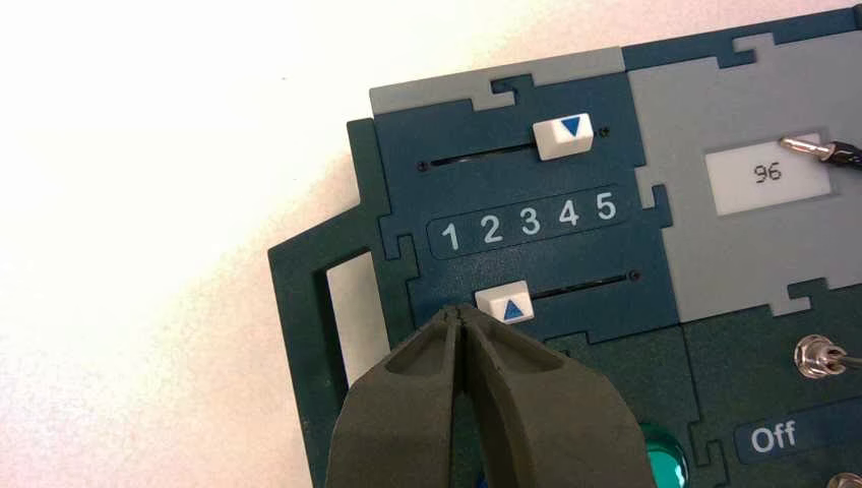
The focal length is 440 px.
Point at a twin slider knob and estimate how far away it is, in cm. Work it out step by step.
Pixel: (561, 135)
Endpoints: (535, 143), (593, 130)
Apparent size = √((593 - 535)² + (143 - 130)²) = 59 px
Actual size ≈ 2.0 cm
Distance from the camera = focal length × actual size / apparent size = 440 × 2.0 / 59 = 14.9 cm
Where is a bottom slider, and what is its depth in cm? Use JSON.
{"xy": [504, 306], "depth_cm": 14.9}
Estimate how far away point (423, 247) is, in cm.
16.2
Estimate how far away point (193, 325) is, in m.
0.243
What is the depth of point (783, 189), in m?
0.173
